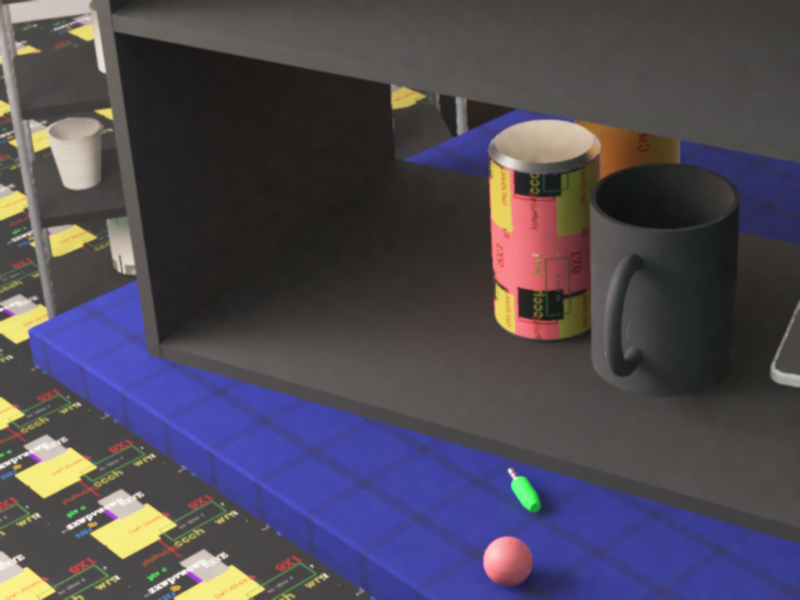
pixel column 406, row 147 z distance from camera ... 2561 mm.
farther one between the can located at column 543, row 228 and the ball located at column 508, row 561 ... The can.
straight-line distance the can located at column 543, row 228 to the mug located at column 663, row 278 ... 88 mm.
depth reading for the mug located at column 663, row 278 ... 1058 mm.
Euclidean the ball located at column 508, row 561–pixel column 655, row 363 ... 183 mm.
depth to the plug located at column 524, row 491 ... 1029 mm.
